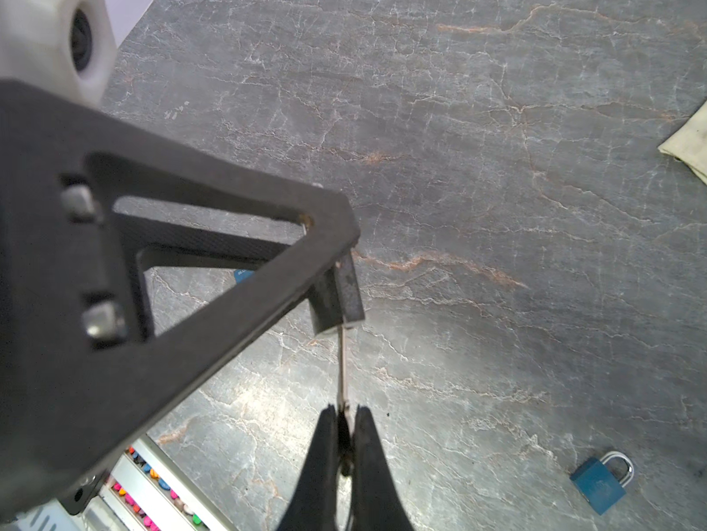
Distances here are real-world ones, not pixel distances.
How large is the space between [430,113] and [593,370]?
26.4 centimetres

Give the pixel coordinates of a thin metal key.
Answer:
(342,367)

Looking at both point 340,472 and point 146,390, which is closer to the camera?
point 146,390

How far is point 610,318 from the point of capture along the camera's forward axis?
0.26 metres

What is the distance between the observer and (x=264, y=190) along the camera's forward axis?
0.08 m

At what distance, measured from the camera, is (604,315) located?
257mm

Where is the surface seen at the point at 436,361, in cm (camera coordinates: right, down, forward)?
(7.3, 7.8, 26.7)

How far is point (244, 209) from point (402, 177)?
0.25 m

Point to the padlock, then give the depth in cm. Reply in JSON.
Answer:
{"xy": [599, 486], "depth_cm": 22.7}

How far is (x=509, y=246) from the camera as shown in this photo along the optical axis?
0.28 metres

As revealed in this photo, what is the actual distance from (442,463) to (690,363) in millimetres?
205

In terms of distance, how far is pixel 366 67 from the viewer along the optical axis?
1.115ft

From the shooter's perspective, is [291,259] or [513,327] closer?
[291,259]

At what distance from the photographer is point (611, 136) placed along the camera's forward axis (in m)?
0.29

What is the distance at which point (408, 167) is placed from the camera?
1.008 feet

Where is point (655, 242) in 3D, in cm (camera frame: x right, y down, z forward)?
(25.7, -1.9, 26.3)

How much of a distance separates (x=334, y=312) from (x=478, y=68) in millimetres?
343

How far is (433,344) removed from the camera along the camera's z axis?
0.27 metres
